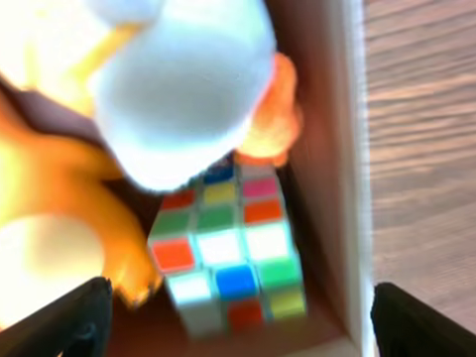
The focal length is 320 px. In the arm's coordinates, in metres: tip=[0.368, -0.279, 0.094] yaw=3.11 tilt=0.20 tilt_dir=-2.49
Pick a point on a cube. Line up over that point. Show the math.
Cube: at (228, 248)
Spot straight below the gripper: (228, 236)
Error right in the picture ~ 0.000 m
Error up in the picture ~ -0.006 m
Picture right, in the arm's axes = (cos(yaw), sin(yaw)) = (cos(3.11), sin(3.11)) = (-1.000, 0.032)
Picture up, in the arm's axes = (-sin(yaw), cos(yaw)) = (-0.032, -1.000)
Move = error right * picture right + error up * picture up = 0.000 * (-1.000, 0.032) + (-0.006) * (-0.032, -1.000) = (0.000, 0.006) m
Target = tip + move = (0.368, -0.279) + (0.000, 0.006) = (0.368, -0.273) m
Length of the move = sqrt(0.000**2 + 0.006**2) = 0.006 m
Lined up already (within 0.02 m)? 0.006 < 0.02, so yes
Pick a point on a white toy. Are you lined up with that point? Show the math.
White toy: at (184, 89)
Spot straight below the gripper: (228, 236)
Error right in the picture ~ -0.015 m
Error up in the picture ~ 0.057 m
Picture right, in the arm's axes = (cos(yaw), sin(yaw)) = (cos(3.11), sin(3.11)) = (-1.000, 0.032)
Picture up, in the arm's axes = (-sin(yaw), cos(yaw)) = (-0.032, -1.000)
Move = error right * picture right + error up * picture up = -0.015 * (-1.000, 0.032) + 0.057 * (-0.032, -1.000) = (0.013, -0.057) m
Target = tip + move = (0.368, -0.279) + (0.013, -0.057) = (0.381, -0.336) m
Length of the move = sqrt(0.013**2 + (-0.057)**2) = 0.058 m
Lined up (within 0.02 m)? 0.058 >= 0.02, so no
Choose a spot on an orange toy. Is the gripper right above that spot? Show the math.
Orange toy: at (15, 228)
Spot straight below the gripper: (228, 236)
Error right in the picture ~ -0.078 m
Error up in the picture ~ 0.007 m
Picture right, in the arm's axes = (cos(yaw), sin(yaw)) = (cos(3.11), sin(3.11)) = (-1.000, 0.032)
Picture up, in the arm's axes = (-sin(yaw), cos(yaw)) = (-0.032, -1.000)
Move = error right * picture right + error up * picture up = -0.078 * (-1.000, 0.032) + 0.007 * (-0.032, -1.000) = (0.078, -0.009) m
Target = tip + move = (0.368, -0.279) + (0.078, -0.009) = (0.446, -0.288) m
Length of the move = sqrt(0.078**2 + (-0.009)**2) = 0.079 m
Lined up (within 0.02 m)? 0.079 >= 0.02, so no
